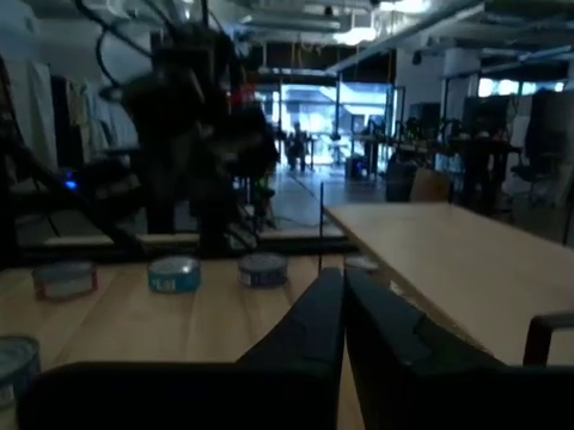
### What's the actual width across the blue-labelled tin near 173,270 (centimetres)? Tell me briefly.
Looks like 7.6 centimetres.

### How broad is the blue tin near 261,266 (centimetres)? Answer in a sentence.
My estimate is 7.4 centimetres.

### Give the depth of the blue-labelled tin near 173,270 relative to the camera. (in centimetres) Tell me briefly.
59.5 centimetres.

